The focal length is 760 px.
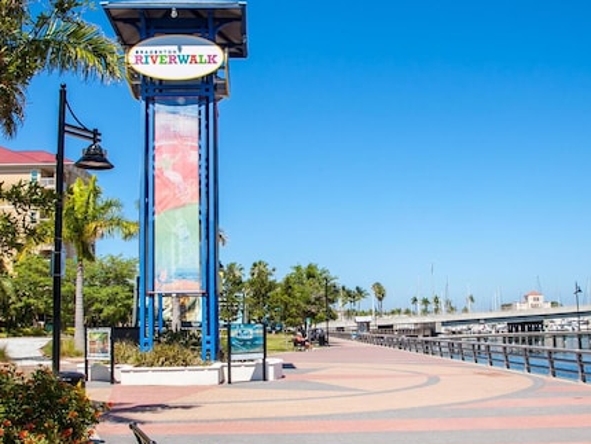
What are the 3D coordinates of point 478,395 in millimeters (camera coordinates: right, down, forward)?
(4192, 3957, 17235)

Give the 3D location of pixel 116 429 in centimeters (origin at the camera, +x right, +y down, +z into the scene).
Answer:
(-291, 337, 1240)

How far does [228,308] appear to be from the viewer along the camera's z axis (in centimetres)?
7854

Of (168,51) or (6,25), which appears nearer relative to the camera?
(6,25)

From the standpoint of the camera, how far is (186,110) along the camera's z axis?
24.1 metres

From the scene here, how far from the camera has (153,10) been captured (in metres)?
24.8

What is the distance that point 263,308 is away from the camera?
7700cm

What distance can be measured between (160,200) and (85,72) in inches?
311

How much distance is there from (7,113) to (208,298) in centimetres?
986

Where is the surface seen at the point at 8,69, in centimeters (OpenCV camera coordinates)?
(-230, -123, 626)

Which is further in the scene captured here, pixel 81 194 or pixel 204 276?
pixel 81 194

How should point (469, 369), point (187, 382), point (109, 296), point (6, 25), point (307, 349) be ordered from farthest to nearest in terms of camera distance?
point (109, 296), point (307, 349), point (469, 369), point (187, 382), point (6, 25)

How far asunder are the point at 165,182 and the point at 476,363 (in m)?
14.1

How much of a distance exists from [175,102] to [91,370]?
8581 mm

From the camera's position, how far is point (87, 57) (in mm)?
15635

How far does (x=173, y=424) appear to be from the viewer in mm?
12968

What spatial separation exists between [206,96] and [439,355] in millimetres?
20117

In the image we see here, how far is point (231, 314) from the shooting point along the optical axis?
78.1 meters

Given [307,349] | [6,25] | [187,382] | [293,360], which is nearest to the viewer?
[6,25]

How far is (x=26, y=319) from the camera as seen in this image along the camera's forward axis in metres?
69.5

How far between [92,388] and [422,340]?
23.3 m

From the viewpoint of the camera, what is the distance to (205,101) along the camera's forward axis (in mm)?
24206

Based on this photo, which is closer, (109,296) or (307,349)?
(307,349)
